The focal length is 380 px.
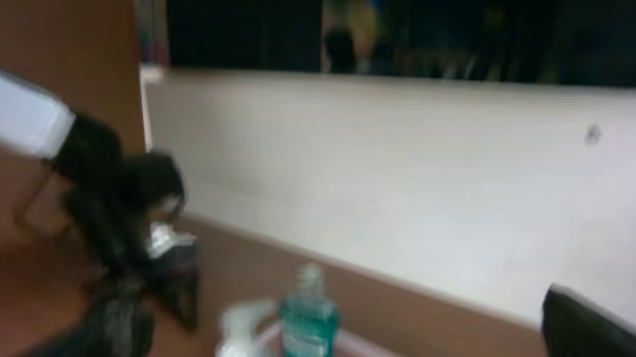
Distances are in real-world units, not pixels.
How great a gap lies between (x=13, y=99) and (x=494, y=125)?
61.9 cm

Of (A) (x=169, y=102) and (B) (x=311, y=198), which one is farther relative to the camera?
(A) (x=169, y=102)

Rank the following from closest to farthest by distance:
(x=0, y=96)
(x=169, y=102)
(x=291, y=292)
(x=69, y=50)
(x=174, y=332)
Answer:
(x=0, y=96) < (x=174, y=332) < (x=291, y=292) < (x=69, y=50) < (x=169, y=102)

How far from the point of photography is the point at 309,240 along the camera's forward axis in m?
0.870

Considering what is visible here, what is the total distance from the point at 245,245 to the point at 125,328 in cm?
83.8

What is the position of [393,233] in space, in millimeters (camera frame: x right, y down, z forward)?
(149, 108, 752)

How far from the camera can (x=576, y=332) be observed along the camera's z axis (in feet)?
0.254

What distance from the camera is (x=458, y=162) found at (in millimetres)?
656

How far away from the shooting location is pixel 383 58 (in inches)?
28.66

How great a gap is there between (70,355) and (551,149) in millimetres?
652

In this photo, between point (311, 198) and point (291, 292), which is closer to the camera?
point (291, 292)

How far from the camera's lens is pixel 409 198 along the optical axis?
2.357 ft

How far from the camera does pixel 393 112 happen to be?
2.303ft

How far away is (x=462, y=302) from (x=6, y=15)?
42.15 inches

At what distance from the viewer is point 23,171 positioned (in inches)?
34.01

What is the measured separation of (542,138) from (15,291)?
0.929 m

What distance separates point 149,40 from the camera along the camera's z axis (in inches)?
41.99

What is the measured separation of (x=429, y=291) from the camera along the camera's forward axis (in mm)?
735

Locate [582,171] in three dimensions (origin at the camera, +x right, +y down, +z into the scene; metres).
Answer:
(0.397, -0.010, 0.560)

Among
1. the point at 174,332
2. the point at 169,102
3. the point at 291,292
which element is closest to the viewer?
the point at 174,332

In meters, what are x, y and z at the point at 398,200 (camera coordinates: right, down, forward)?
(0.156, 0.042, 0.732)

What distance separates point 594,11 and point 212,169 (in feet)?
2.761

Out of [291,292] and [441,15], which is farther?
[291,292]
